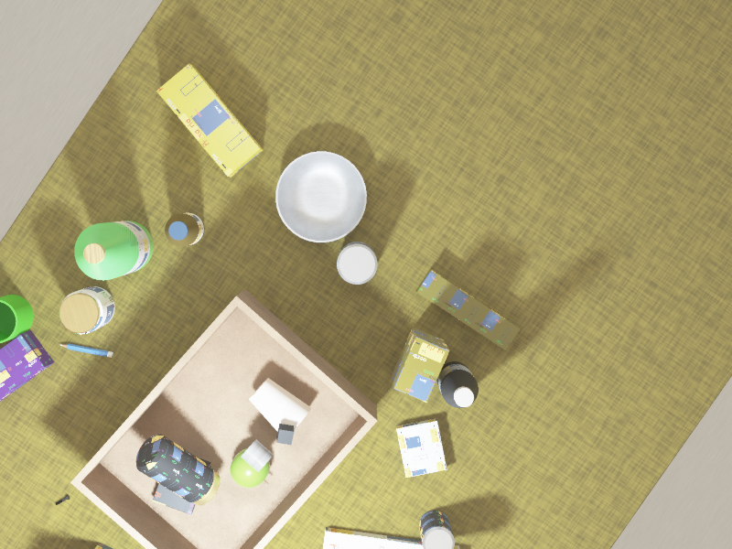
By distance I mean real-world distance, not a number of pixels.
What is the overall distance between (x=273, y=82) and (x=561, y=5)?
1.653 feet

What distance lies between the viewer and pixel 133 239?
224.6cm

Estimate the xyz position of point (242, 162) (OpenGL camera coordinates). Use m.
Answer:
(-0.204, 0.185, -2.362)

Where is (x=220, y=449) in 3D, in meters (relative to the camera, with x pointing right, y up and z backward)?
(-0.248, -0.300, -2.454)

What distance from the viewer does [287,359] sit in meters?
2.446

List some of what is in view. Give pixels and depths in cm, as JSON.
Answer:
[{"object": "bowl", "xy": [321, 197], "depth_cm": 243.1}]

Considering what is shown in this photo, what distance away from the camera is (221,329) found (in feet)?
8.015

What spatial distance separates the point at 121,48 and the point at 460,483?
131.5 cm

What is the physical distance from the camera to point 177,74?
2354 millimetres

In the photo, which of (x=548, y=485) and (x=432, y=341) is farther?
(x=548, y=485)

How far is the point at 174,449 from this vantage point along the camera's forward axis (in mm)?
2330

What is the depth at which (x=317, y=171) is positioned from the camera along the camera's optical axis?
7.960 feet

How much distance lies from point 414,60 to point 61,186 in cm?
63.5

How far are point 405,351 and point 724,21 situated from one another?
776 millimetres

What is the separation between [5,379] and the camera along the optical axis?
2.372 meters

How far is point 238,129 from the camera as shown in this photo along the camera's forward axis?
2.359m
